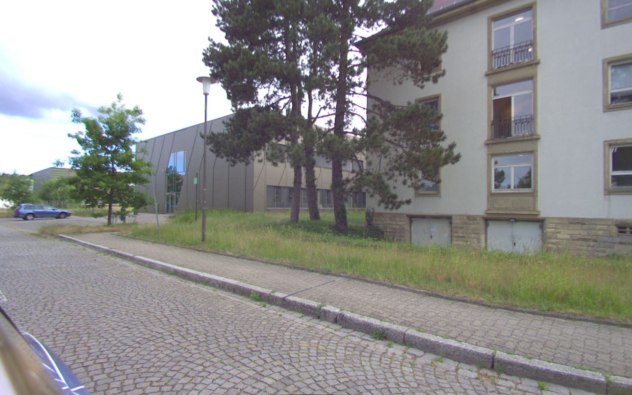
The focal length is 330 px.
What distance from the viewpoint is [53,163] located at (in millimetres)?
17350

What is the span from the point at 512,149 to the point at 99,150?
22.5 m

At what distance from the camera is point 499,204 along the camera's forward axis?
16.4 meters

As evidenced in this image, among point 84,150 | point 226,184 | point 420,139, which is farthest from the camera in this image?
point 226,184

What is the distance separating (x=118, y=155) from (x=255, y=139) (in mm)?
9877

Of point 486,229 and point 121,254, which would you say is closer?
point 121,254

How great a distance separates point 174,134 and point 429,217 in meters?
32.5

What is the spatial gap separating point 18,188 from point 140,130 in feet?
108

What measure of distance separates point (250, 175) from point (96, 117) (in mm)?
13209

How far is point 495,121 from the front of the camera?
748 inches

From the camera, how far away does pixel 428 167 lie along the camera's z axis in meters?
13.1

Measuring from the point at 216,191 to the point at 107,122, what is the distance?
51.4ft

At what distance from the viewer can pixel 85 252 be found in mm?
10780

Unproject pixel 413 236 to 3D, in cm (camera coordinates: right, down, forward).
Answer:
(619, 236, 1977)

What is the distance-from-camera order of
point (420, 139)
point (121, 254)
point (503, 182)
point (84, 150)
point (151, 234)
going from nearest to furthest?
point (121, 254), point (151, 234), point (420, 139), point (84, 150), point (503, 182)

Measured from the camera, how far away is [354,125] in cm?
1389

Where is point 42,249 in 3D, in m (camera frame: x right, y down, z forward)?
(-9.28, 1.77, 11.36)

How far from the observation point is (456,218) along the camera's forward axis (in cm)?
1776

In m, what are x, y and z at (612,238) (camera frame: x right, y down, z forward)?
(12.52, 1.70, 13.63)

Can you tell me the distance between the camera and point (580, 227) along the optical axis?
47.0ft

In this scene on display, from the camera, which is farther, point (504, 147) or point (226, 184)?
point (226, 184)

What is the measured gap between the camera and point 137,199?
19.1 m

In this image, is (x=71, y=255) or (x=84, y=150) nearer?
(x=71, y=255)
